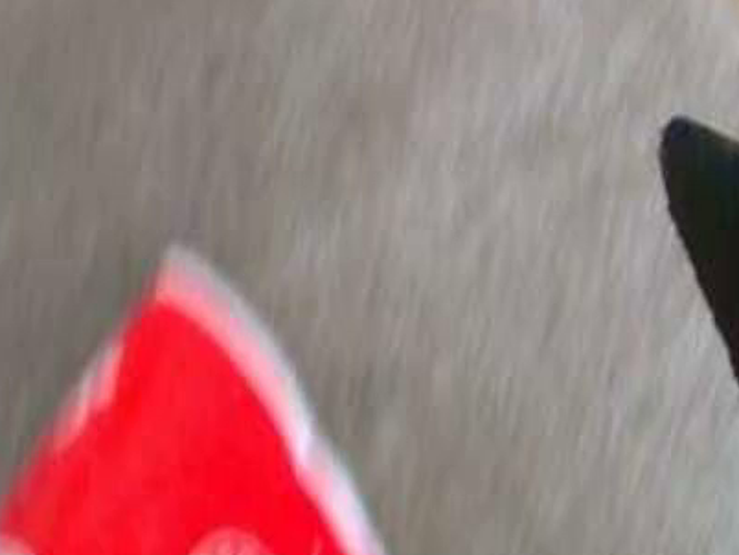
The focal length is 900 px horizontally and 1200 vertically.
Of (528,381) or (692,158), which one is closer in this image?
(692,158)

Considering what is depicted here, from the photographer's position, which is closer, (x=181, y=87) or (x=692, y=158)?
(x=692, y=158)

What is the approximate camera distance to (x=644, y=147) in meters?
0.46

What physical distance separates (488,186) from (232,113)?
12.2 centimetres

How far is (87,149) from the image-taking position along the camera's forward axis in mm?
355

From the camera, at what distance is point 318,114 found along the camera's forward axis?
39.7 cm

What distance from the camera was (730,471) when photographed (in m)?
0.45

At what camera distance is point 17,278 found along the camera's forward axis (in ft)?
1.10

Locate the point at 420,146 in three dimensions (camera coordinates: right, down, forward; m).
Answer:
(0.022, -0.046, 0.414)

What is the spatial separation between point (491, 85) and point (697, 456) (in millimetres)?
157

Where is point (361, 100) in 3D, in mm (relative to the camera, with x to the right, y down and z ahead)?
(-5, -61, 407)

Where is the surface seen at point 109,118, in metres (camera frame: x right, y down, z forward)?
(-0.109, -0.050, 0.360)

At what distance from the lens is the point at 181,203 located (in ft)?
1.20

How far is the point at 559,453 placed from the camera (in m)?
0.41

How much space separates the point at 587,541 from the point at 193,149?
0.21m

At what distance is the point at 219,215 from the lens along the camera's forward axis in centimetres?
37.2

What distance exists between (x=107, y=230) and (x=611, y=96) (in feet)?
0.83

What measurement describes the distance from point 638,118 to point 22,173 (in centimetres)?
29.6

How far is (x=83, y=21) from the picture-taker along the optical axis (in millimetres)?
362

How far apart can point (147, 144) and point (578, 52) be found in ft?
0.72

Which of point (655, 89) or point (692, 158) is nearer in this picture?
point (692, 158)
